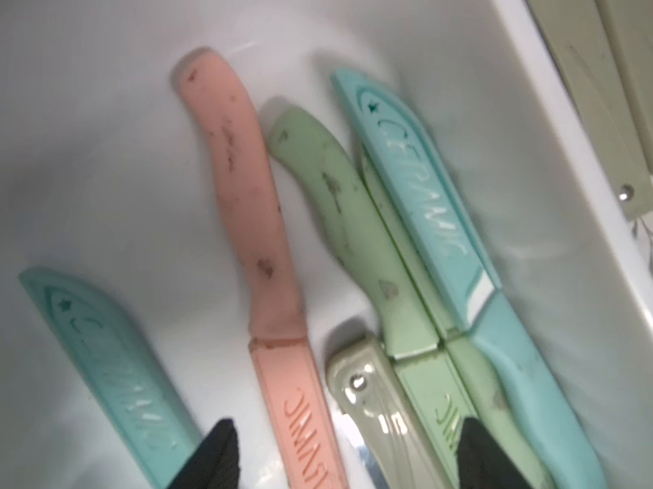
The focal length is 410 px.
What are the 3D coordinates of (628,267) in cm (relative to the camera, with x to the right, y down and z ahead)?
(6.6, 0.5, 8.7)

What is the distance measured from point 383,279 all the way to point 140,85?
96mm

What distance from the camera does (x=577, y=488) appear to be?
0.144 m

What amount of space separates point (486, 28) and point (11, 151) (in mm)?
139

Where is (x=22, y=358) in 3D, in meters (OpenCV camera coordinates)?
(-0.096, 0.033, 0.138)

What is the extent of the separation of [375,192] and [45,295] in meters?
0.105

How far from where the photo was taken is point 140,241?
0.134m

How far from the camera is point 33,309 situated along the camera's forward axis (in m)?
0.136

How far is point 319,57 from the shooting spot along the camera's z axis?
5.14 inches

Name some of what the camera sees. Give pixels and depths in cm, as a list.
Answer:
- folded grey-green fruit knife [388,448]: 14.6 cm
- pink sheath [310,448]: 14.3 cm

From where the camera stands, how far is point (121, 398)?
13.2cm

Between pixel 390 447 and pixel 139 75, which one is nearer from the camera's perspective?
pixel 139 75

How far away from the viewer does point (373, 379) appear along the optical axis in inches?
5.55

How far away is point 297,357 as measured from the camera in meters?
0.138

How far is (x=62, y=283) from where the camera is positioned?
0.130 metres

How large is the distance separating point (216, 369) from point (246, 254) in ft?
0.131
